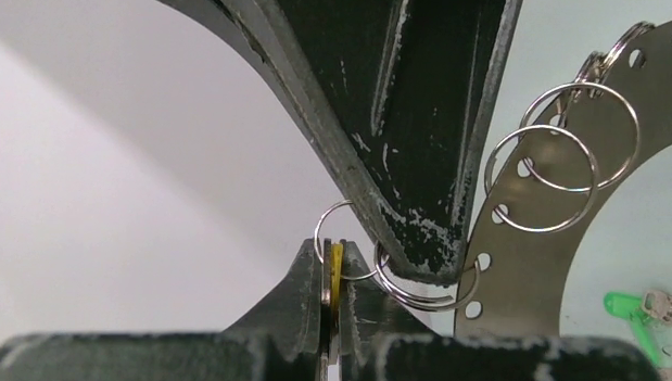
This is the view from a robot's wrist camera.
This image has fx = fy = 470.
What is the depth value of the spot at x=241, y=68? Roughly is fine.
Answer: 730 millimeters
From this vantage point, how far off is the spot at x=226, y=136? Roughly is fine.
Answer: 699 millimeters
Distance of the spot at x=227, y=198 from camera < 300 millimeters?
Answer: no
